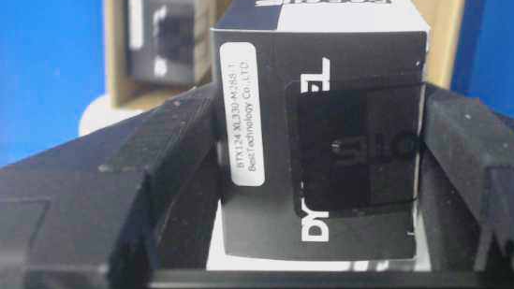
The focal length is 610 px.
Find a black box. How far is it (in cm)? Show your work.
Position in the image: (294, 55)
Endpoints: (221, 123), (419, 123)
Size in pixels = 419 - 221 = 198 px
Physical size ~ 4.5 cm
Distance from the camera = focal length * physical size / size in pixels = 610 * 4.5 / 198 = 13.9 cm
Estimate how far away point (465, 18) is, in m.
0.43
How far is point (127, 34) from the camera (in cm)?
40.7
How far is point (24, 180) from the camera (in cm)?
8.8
